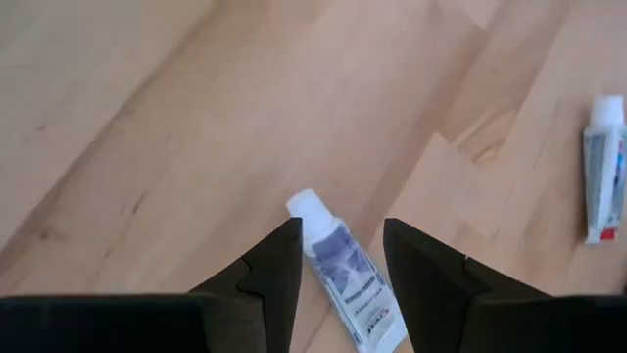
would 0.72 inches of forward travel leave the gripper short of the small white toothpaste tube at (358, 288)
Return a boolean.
True
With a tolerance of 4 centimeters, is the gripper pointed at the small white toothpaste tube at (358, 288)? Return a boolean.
False
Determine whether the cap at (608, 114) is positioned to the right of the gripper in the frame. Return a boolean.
True
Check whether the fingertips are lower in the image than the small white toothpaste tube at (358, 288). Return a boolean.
False.
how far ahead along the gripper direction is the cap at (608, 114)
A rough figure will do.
13 centimeters.
